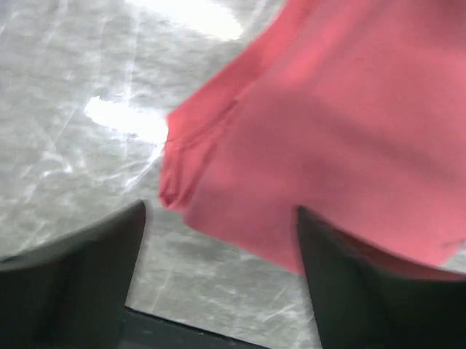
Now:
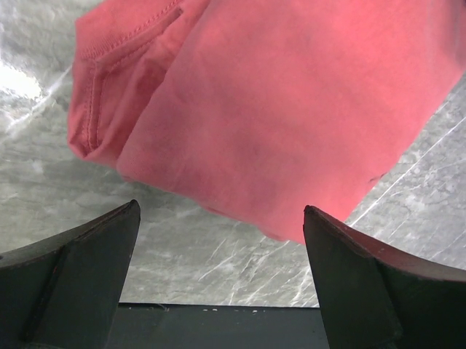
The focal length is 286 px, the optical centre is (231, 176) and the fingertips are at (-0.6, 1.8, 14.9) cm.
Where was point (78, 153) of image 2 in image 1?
[164, 203]
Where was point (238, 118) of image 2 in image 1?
[274, 183]
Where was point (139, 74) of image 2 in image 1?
[206, 148]
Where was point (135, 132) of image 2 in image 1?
[196, 190]
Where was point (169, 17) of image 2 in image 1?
[228, 106]
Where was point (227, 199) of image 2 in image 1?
[270, 249]
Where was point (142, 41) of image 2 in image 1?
[210, 125]
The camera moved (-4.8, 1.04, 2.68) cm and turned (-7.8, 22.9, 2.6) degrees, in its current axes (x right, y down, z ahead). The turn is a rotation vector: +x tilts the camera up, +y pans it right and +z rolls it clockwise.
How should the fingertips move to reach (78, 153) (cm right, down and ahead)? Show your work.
Same point in image 1: (164, 203)
Lens distortion: small
With the camera's turn undone = (164, 203) rotated by (7.8, -22.9, -2.6) degrees = (24, 172)
Parallax in x = 24 − 78 = -54 px
Pixels from centre = 24 − 231 = -207 px
Depth = (focal length × move right − pixels from centre × move ahead) / parallax = (286 × (-4.8) − (-207) × 2.68) / (-54) = (-1372.8 − (-554.76)) / (-54) = -818.04 / (-54) = 15.1 cm
Right of the camera = (x − centre x) × depth / focal length = (78 − 231) × 15.1 / 286 = -8.1 cm
Down from the camera = (y − centre y) × depth / focal length = (153 − 176) × 15.1 / 286 = -1.2 cm
Offset = (right, down, depth) − fingertips = (-8.1, -1.2, 15.1) − (-0.6, 1.8, 14.9) = (-7.5, -3.0, 0.2) cm
Between the fingers? no
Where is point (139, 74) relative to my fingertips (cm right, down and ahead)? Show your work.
Same point in image 1: (206, 148)
Lens distortion: small
With the camera's turn undone = (206, 148) rotated by (7.8, -22.9, -2.6) degrees = (75, 105)
Parallax in x = 75 − 139 = -64 px
Pixels from centre = 75 − 231 = -156 px
Depth = (focal length × move right − pixels from centre × move ahead) / parallax = (286 × (-4.8) − (-156) × 2.68) / (-64) = (-1372.8 − (-418.08)) / (-64) = -954.72 / (-64) = 14.9 cm
Right of the camera = (x − centre x) × depth / focal length = (139 − 231) × 14.9 / 286 = -4.8 cm
Down from the camera = (y − centre y) × depth / focal length = (74 − 176) × 14.9 / 286 = -5.3 cm
Offset = (right, down, depth) − fingertips = (-4.8, -5.3, 14.9) − (-0.6, 1.8, 14.9) = (-4.2, -7.1, 0.0) cm
Between the fingers? no
